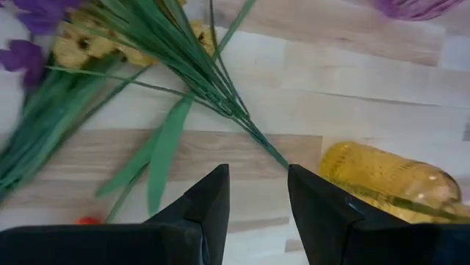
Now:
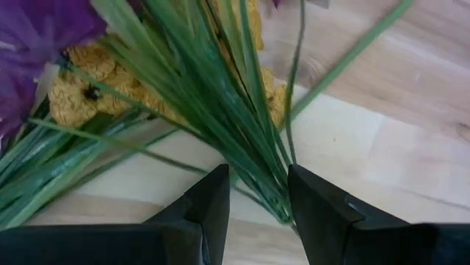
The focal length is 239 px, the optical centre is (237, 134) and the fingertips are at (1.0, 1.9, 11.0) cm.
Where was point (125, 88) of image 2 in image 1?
[106, 38]
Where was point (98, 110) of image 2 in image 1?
[88, 55]
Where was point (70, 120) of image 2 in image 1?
[73, 66]
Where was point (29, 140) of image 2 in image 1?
[47, 83]
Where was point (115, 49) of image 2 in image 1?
[96, 12]
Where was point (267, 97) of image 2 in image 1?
[197, 35]
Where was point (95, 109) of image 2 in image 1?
[86, 55]
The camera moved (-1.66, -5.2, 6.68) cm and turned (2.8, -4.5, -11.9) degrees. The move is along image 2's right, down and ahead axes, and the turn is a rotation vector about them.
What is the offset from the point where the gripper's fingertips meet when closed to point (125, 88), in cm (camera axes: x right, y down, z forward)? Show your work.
Match in image 1: (106, 38)
Lens distortion: small
Corrected for the turn = (106, 38) rotated by (-2.8, 4.5, 11.9) degrees = (151, 33)
Shift in y = 33 - 88 = -55 px
Pixels from centre = 33 - 134 = -101 px
Depth = (focal length · move down - pixels from centre · move ahead) / shift = (239 · (-5.2) - (-101) · 6.68) / (-55) = (-1242.8 - (-674.68)) / (-55) = -568.12 / (-55) = 10.3 cm
Right of the camera = (x - centre x) · depth / focal length = (125 - 237) · 10.3 / 239 = -4.8 cm
Down from the camera = (y - centre y) · depth / focal length = (88 - 134) · 10.3 / 239 = -2.0 cm
From the fingertips = (right, down, depth) - fingertips = (-4.8, -2.0, 10.3) - (1.0, 1.9, 11.0) = (-5.8, -3.9, -0.7) cm
Between the fingers? no
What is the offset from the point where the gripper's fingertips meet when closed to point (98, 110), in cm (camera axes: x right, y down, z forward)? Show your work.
Match in image 1: (88, 55)
Lens distortion: small
Corrected for the turn = (88, 55) rotated by (-2.8, 4.5, 11.9) degrees = (132, 45)
Shift in y = 45 - 110 = -65 px
Pixels from centre = 45 - 134 = -89 px
Depth = (focal length · move down - pixels from centre · move ahead) / shift = (239 · (-5.2) - (-89) · 6.68) / (-65) = (-1242.8 - (-594.52)) / (-65) = -648.28 / (-65) = 10.0 cm
Right of the camera = (x - centre x) · depth / focal length = (98 - 237) · 10.0 / 239 = -5.8 cm
Down from the camera = (y - centre y) · depth / focal length = (110 - 134) · 10.0 / 239 = -1.0 cm
From the fingertips = (right, down, depth) - fingertips = (-5.8, -1.0, 10.0) - (1.0, 1.9, 11.0) = (-6.8, -2.9, -1.0) cm
Between the fingers? no
